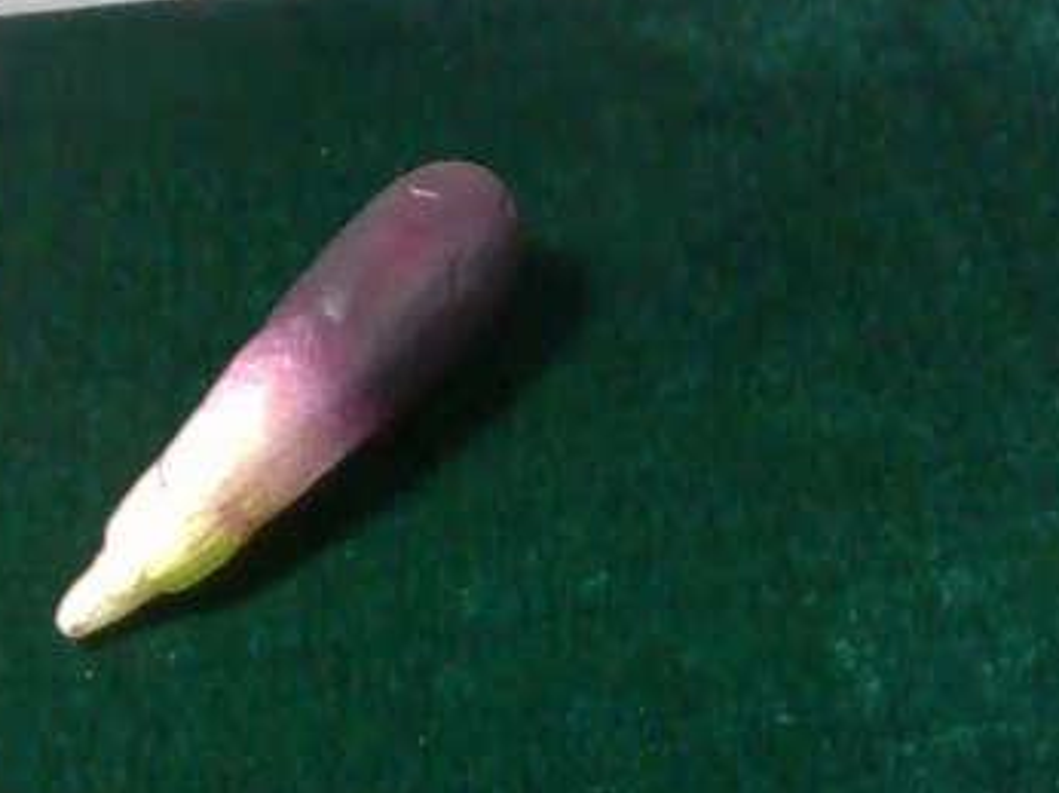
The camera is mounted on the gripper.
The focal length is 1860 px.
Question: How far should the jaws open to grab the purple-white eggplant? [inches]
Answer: 1.5

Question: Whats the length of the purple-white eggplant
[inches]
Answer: 6.5

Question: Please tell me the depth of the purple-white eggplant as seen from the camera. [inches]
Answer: 18.9

